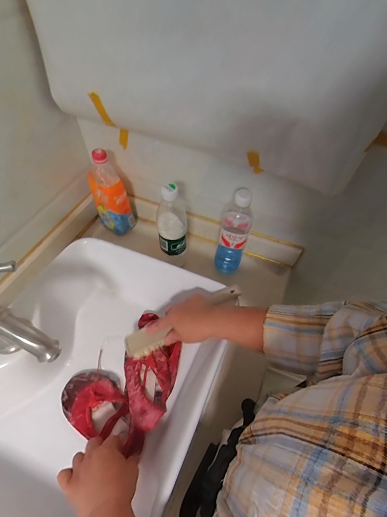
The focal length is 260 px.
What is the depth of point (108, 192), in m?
0.603
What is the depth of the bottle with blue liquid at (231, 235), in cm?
59.3
